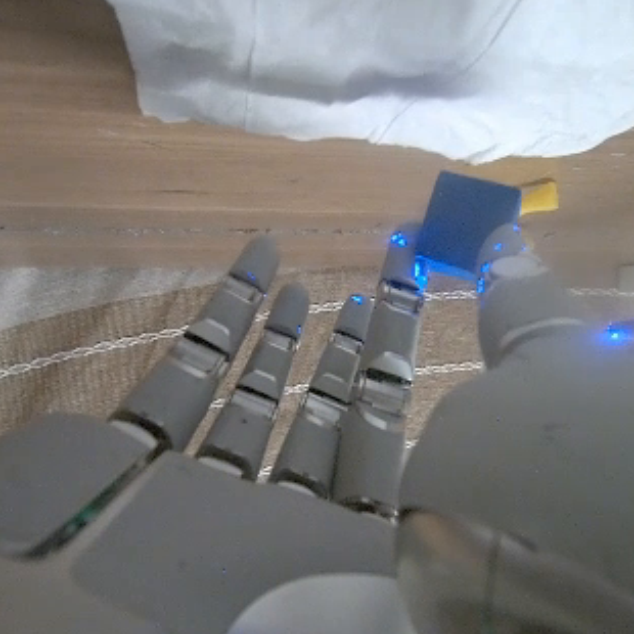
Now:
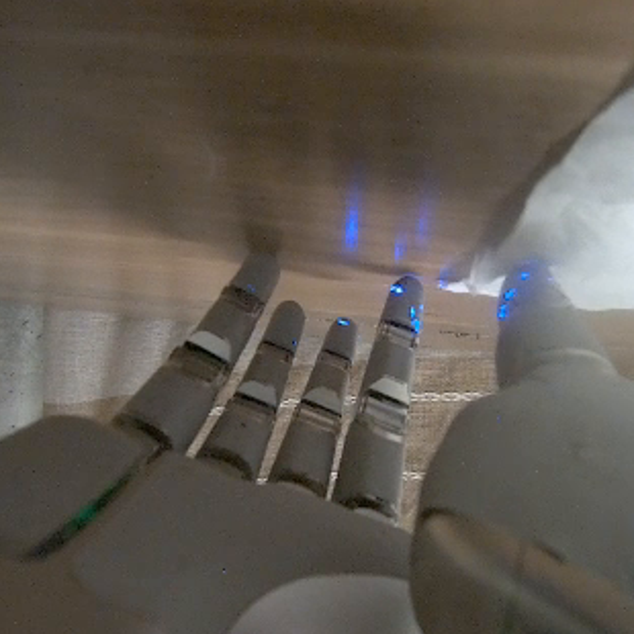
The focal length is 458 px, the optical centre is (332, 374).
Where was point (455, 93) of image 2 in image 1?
out of view
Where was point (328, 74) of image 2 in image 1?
out of view
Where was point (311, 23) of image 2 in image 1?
out of view
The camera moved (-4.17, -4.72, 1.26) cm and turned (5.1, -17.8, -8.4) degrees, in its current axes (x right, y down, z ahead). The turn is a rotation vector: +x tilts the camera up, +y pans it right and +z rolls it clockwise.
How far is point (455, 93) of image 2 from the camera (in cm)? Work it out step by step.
In image 1: out of view, so can't triangulate
Depth by eye ≈ 6.1 cm
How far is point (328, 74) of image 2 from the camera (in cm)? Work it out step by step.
In image 1: out of view, so can't triangulate
Depth by eye ≈ 6.0 cm
